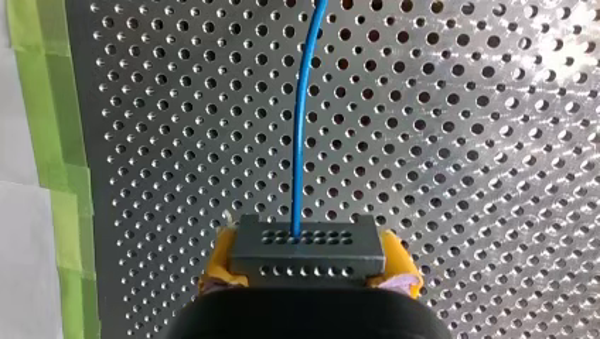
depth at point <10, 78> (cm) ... 35.3
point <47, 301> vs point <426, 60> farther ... point <47, 301>
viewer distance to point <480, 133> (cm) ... 31.1
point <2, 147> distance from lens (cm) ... 37.7
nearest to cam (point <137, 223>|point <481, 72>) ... point <481, 72>
